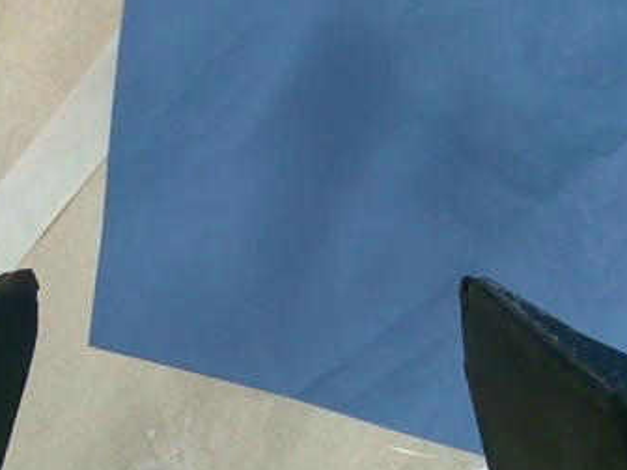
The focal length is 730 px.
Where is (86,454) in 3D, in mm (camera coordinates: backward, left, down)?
(-291, 89, 86)

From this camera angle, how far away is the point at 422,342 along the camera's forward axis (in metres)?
0.262

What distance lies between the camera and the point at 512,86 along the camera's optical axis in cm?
23.7

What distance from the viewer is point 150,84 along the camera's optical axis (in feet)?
0.820

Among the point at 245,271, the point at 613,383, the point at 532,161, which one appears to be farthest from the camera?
the point at 245,271

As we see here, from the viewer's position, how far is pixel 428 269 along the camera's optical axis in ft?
0.839

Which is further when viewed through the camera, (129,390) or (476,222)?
(129,390)

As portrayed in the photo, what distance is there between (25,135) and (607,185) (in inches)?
8.06

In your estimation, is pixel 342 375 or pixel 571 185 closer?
pixel 571 185

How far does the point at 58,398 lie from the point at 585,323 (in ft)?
0.647

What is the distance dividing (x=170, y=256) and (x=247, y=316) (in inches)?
1.39

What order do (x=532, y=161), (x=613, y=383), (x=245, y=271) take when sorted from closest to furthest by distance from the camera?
(x=613, y=383), (x=532, y=161), (x=245, y=271)

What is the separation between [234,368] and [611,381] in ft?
0.636

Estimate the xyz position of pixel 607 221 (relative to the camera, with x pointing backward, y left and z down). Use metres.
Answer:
(-0.245, -0.097, -0.005)

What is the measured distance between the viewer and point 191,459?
0.286 m

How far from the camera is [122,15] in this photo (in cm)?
24.6

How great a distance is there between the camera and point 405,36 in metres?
0.237

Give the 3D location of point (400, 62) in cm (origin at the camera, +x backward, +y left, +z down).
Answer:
(-23.9, -2.9, -5.7)

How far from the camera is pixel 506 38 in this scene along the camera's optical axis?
0.766 feet

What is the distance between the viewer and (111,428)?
0.287 m

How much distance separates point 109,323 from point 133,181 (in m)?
0.056

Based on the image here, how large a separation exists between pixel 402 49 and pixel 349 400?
0.415ft

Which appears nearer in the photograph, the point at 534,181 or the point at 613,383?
the point at 613,383
